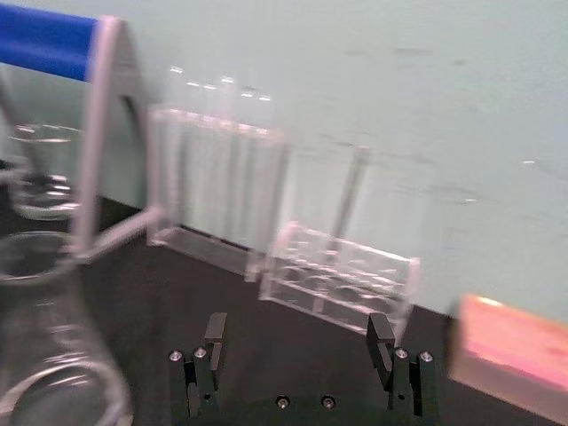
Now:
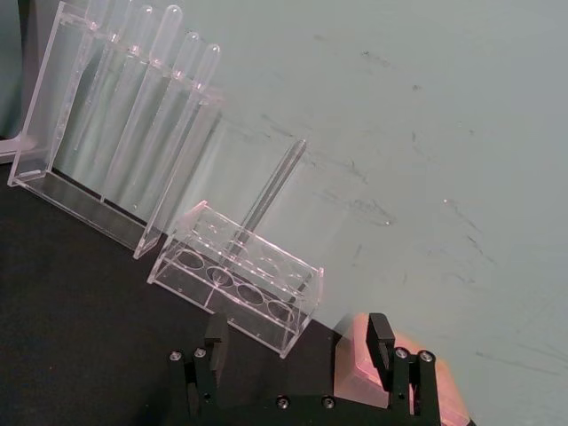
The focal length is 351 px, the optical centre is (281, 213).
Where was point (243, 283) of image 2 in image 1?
[343, 286]
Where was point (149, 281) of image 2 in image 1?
[261, 299]
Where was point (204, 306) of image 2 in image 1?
[312, 312]
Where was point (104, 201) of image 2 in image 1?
[219, 240]
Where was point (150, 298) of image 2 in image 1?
[263, 313]
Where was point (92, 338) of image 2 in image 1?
[228, 350]
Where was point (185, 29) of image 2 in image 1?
[241, 87]
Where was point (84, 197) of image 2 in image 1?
[205, 241]
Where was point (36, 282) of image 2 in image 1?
[183, 314]
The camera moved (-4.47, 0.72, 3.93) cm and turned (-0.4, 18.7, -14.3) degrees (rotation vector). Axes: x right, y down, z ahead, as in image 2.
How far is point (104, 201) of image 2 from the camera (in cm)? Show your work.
In image 1: (219, 240)
Lens distortion: small
Without the rotation = (219, 240) rotated by (0.4, -18.7, 14.3) degrees = (85, 207)
Disparity in x = 85 − 104 = -19 px
Pixels from centre = 85 − 281 = -196 px
Depth = (focal length × move right − pixels from centre × move ahead) / disparity = (351 × (-4.47) − (-196) × 3.93) / (-19) = (-1568.97 − (-770.28)) / (-19) = -798.69 / (-19) = 42.0 cm
